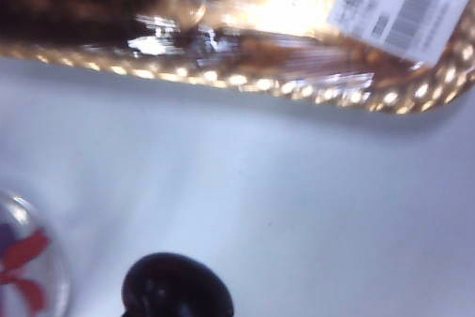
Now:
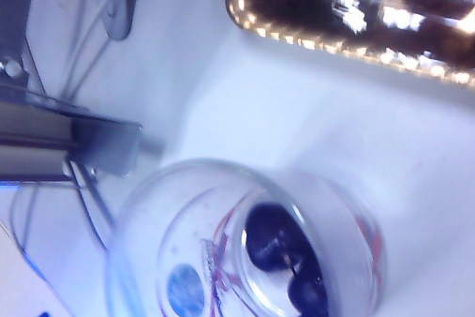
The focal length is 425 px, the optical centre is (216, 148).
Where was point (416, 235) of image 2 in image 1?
[88, 227]
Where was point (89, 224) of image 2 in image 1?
out of view
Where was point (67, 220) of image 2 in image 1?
out of view
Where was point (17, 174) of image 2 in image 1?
out of view
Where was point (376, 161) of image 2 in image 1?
[38, 159]
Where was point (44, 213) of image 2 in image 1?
out of view
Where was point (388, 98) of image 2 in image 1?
[36, 89]
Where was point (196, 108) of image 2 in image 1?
out of view
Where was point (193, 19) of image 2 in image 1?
out of view
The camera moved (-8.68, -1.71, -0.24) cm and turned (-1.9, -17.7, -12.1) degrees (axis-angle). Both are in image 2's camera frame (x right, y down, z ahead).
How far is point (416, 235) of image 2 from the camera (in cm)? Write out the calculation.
Match in image 1: (88, 227)
Lens distortion: small
With the camera's turn undone = (88, 227) rotated by (1.9, 17.7, 12.1) degrees = (211, 196)
Parallax in x = 211 - 416 = -205 px
Pixels from centre = 211 - 216 = -5 px
Depth = (focal length * move right - pixels from centre * move ahead) / parallax = (425 * (-8.68) - (-5) * (-0.24)) / (-205) = (-3689 - 1.2) / (-205) = -3690.2 / (-205) = 18.0 cm
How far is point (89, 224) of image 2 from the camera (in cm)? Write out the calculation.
Match in image 1: out of view, so can't triangulate
Depth by eye ≈ 27.8 cm
